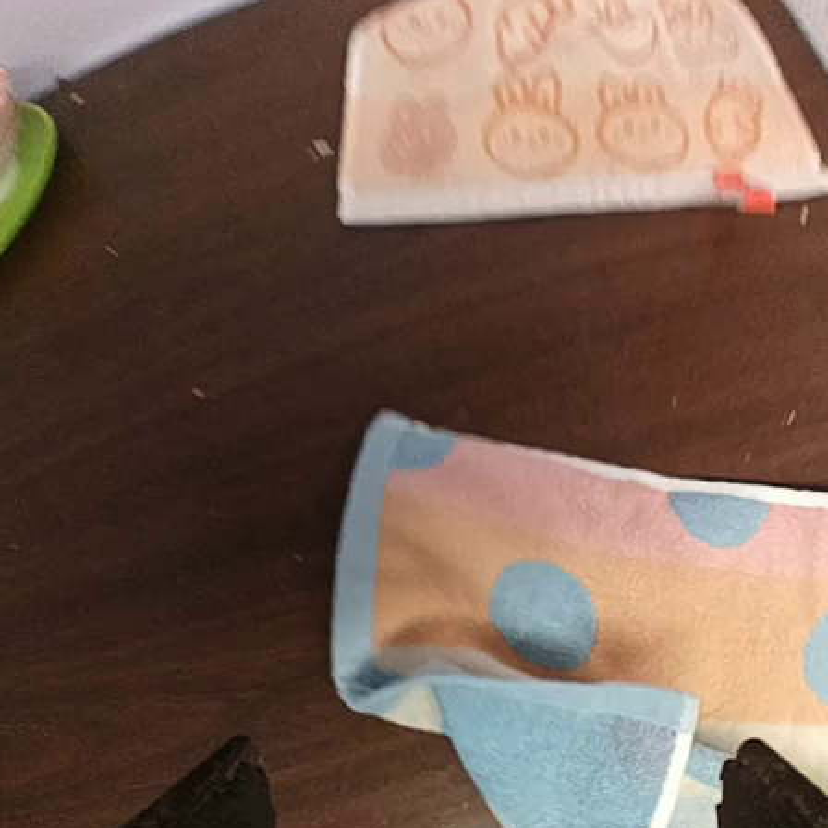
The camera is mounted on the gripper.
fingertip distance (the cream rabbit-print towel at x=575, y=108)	0.306m
